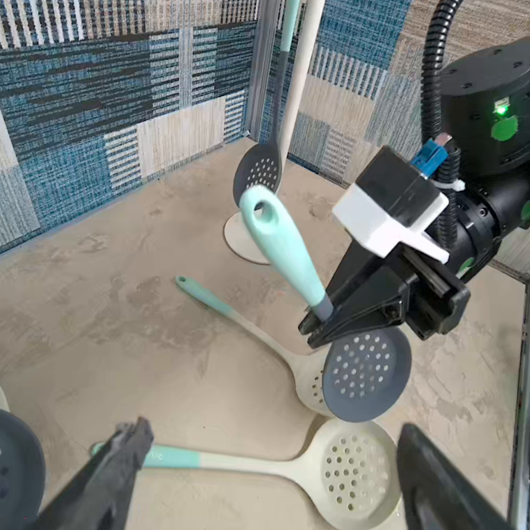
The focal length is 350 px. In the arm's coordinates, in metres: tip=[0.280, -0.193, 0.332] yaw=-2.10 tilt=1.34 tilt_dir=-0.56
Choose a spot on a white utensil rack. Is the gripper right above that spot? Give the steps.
White utensil rack: at (302, 48)
Spot straight below the gripper: below the image
Gap right in the image ≈ 0.042 m
Gap up in the image ≈ 0.436 m
Image right, in the arm's axes = (cos(yaw), sin(yaw)) = (cos(-2.10), sin(-2.10)) = (-0.505, -0.863)
Image up, in the arm's axes = (-sin(yaw), cos(yaw)) = (0.863, -0.505)
Move = gap right × image right + gap up × image up = 0.042 × (-0.505, -0.863) + 0.436 × (0.863, -0.505) = (0.355, -0.256) m
Goal = tip + move = (0.280, -0.193) + (0.355, -0.256) = (0.635, -0.449) m
Length of the move = √(0.355² + (-0.256)²) = 0.438 m
Lined up (within 0.02 m)? 0.438 ≥ 0.02, so no
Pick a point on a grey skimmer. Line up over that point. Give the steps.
Grey skimmer: at (367, 372)
Spot straight below the gripper: below the image
Gap right in the image ≈ 0.115 m
Gap up in the image ≈ 0.129 m
Image right, in the arm's axes = (cos(yaw), sin(yaw)) = (cos(-2.10), sin(-2.10)) = (-0.505, -0.863)
Image up, in the arm's axes = (-sin(yaw), cos(yaw)) = (0.863, -0.505)
Move = gap right × image right + gap up × image up = 0.115 × (-0.505, -0.863) + 0.129 × (0.863, -0.505) = (0.053, -0.164) m
Goal = tip + move = (0.280, -0.193) + (0.053, -0.164) = (0.333, -0.357) m
Length of the move = √(0.053² + (-0.164)²) = 0.172 m
Lined up to begin with (within 0.02 m)? 0.172 ≥ 0.02, so no
